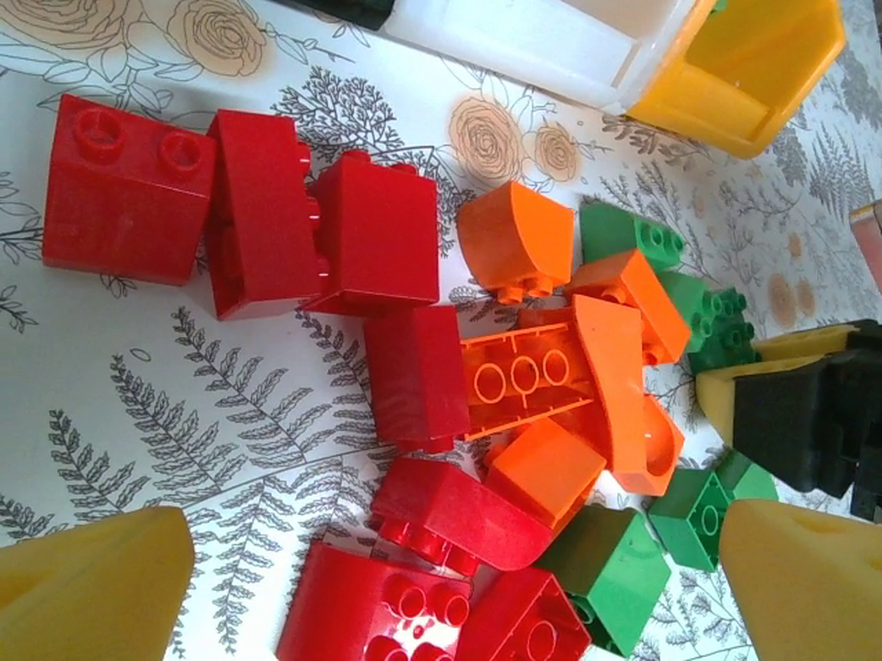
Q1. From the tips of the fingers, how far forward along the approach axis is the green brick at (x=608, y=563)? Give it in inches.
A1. 2.4 in

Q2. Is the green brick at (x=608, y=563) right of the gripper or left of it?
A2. Right

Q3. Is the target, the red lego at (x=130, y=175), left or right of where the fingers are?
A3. Left

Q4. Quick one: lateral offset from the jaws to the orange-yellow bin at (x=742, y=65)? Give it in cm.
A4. 16.9 cm right

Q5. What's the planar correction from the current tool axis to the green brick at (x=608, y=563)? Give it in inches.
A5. 2.1 in right / 3.2 in down

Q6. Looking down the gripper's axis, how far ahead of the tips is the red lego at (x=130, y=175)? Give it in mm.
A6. 51 mm

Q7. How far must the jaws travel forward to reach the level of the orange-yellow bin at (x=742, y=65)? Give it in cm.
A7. 27.7 cm

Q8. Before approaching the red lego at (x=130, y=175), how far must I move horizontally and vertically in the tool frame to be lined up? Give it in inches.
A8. 2.8 in left / 2.0 in up

